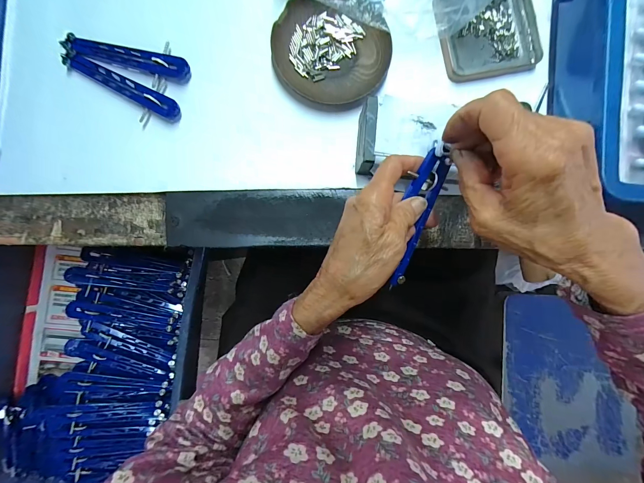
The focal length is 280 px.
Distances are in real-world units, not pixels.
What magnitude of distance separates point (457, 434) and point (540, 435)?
976mm

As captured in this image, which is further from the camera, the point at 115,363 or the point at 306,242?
the point at 115,363

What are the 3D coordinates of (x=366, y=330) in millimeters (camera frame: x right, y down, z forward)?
(48, 97, 307)

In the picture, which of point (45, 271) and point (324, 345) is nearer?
point (324, 345)

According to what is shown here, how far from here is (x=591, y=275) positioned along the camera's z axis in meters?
0.16

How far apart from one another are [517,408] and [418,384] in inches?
34.47

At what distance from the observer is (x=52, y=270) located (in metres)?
0.46

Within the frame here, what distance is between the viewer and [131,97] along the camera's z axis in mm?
268

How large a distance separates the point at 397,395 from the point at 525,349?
0.86m

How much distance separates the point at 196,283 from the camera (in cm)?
38.4

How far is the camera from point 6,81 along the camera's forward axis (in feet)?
0.91

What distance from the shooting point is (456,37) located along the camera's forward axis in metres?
0.30

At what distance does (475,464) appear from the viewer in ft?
0.61

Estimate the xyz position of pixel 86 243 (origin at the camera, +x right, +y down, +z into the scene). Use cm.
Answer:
(-22.5, 0.2, 27.1)

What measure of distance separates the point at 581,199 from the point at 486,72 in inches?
8.61

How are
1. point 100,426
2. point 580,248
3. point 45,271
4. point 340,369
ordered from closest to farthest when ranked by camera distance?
point 580,248 → point 340,369 → point 100,426 → point 45,271

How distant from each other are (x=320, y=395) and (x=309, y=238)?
13.1cm

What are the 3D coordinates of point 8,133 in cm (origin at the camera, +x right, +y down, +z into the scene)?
(-30.3, -10.5, 27.5)

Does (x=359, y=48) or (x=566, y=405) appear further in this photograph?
(x=566, y=405)

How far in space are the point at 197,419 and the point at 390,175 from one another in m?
0.23

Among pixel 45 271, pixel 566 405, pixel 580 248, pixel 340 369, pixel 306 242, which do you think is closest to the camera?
pixel 580 248

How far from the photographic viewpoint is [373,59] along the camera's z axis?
285mm

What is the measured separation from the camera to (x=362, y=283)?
7.18 inches
